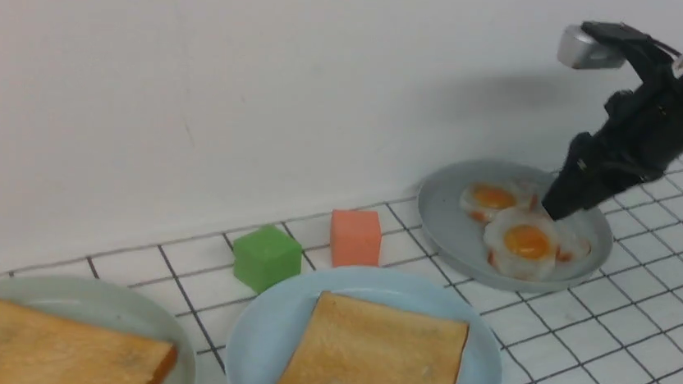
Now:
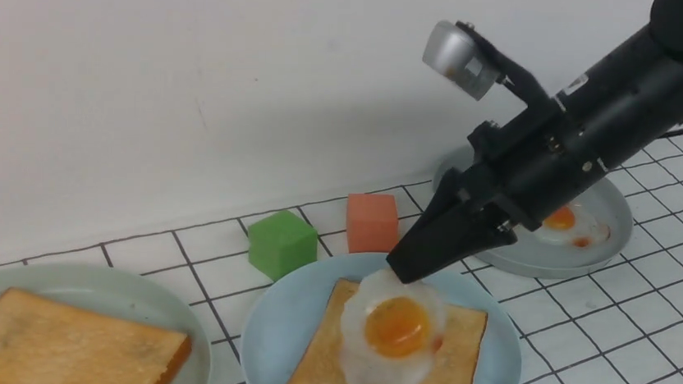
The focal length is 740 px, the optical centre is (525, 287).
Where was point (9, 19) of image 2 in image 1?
[3, 36]
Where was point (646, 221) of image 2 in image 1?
[624, 237]
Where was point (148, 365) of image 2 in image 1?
[135, 374]
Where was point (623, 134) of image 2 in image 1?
moved
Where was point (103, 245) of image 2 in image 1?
[89, 258]
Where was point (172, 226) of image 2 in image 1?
[158, 241]
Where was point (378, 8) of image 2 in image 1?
[363, 30]
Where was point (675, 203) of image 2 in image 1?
[652, 220]
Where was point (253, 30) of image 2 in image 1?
[241, 50]
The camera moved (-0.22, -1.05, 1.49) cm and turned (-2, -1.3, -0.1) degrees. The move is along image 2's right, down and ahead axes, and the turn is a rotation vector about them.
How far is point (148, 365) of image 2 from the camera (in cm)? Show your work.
Match in image 1: (135, 374)
Lens distortion: small
Corrected for the turn = (135, 374) rotated by (2, 1.3, 0.1) degrees = (157, 346)
Parallax in y = 346 - 365 = -19 px
Pixels from centre = 346 - 287 = 59 px
Depth = (focal length * move down - pixels from centre * move ahead) / parallax = (740 * (-1.05) - 59 * 1.49) / (-19) = (-777 - 87.91) / (-19) = -864.91 / (-19) = 45.5 cm
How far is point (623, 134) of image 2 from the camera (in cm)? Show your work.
Match in image 1: it moved, so can't triangulate
Depth by eye: about 40.8 cm
